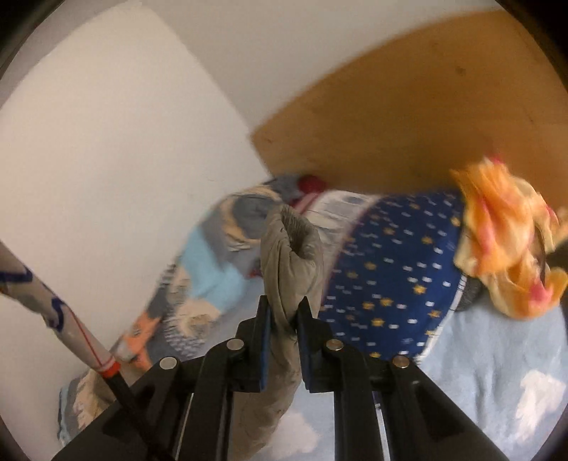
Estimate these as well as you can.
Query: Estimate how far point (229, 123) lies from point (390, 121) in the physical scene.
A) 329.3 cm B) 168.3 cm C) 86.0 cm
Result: C) 86.0 cm
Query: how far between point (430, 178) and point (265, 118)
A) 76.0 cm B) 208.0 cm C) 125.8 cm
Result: A) 76.0 cm
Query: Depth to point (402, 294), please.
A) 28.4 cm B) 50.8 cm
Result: A) 28.4 cm
